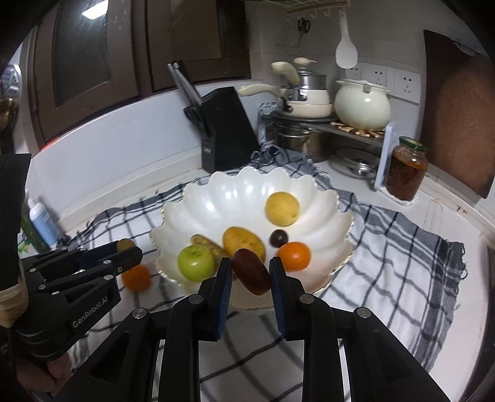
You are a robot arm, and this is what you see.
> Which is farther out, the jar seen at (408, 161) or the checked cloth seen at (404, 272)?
The jar.
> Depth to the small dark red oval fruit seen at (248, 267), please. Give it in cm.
11.1 centimeters.
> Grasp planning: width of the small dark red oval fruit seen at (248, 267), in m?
0.018 meters.
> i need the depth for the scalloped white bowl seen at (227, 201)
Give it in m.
0.368 meters.
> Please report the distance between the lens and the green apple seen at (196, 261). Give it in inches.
8.7 inches.
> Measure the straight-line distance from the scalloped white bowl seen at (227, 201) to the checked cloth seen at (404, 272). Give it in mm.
348 millimeters.
